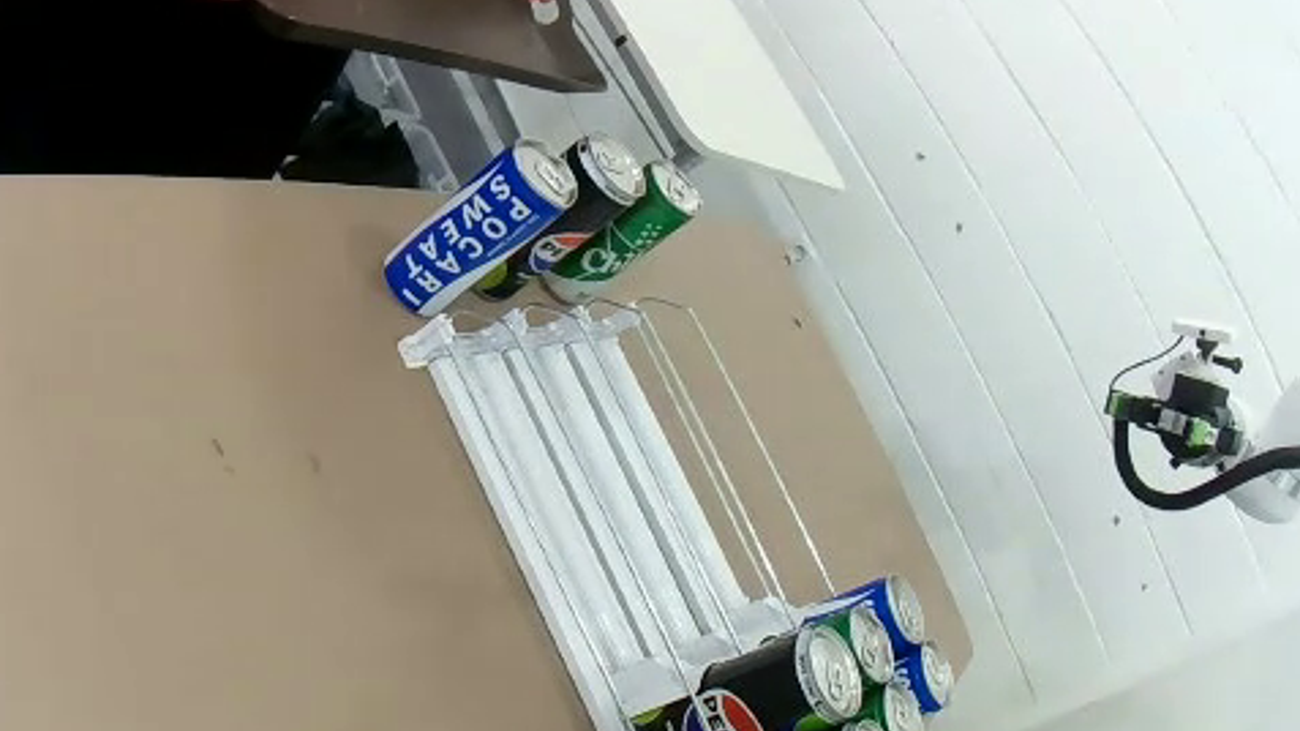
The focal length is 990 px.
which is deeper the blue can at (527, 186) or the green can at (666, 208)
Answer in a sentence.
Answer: Of the two, the blue can at (527, 186) and the green can at (666, 208), the farther is the green can.
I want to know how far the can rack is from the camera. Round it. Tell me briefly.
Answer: The depth of the can rack is 67 cm.
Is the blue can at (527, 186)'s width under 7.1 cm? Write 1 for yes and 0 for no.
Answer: 1
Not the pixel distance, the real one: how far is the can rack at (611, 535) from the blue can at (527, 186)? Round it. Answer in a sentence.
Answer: Between the can rack at (611, 535) and the blue can at (527, 186), the distance is 24 cm.
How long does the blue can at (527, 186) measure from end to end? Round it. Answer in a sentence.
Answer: The physical length of the blue can at (527, 186) comes to roughly 13 cm.
